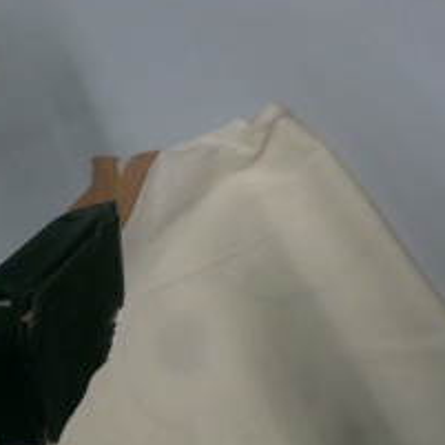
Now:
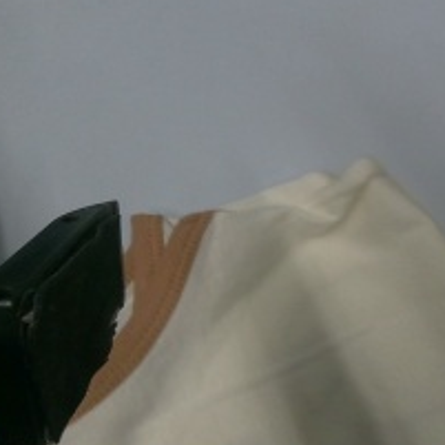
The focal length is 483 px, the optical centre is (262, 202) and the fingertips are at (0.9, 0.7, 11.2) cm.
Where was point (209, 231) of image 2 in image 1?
[154, 165]
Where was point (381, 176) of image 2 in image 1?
[288, 116]
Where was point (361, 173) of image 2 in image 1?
[271, 114]
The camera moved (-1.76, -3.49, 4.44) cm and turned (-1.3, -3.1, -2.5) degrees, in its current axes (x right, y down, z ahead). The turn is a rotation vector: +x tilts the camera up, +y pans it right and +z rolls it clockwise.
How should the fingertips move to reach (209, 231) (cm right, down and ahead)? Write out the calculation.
Same point in image 1: (154, 165)
Lens distortion: small
Corrected for the turn = (154, 165) rotated by (1.3, 3.1, 2.5) degrees = (183, 150)
Disparity in y = 150 − 231 = -81 px
Pixels from centre = 150 − 202 = -52 px
Depth = (focal length × move down − pixels from centre × move ahead) ÷ disparity = (483 × (-3.49) − (-52) × 4.44) ÷ (-81) = (-1685.67 − (-230.88)) ÷ (-81) = -1454.79 ÷ (-81) = 18.0 cm
Right of the camera = (x − centre x) × depth ÷ focal length = (209 − 262) × 18.0 ÷ 483 = -2.0 cm
Down from the camera = (y − centre y) × depth ÷ focal length = (231 − 202) × 18.0 ÷ 483 = 1.1 cm
Offset = (right, down, depth) − fingertips = (-2.0, 1.1, 18.0) − (0.9, 0.7, 11.2) = (-2.9, 0.4, 6.8) cm
Would the fingertips close on that exact spot? no
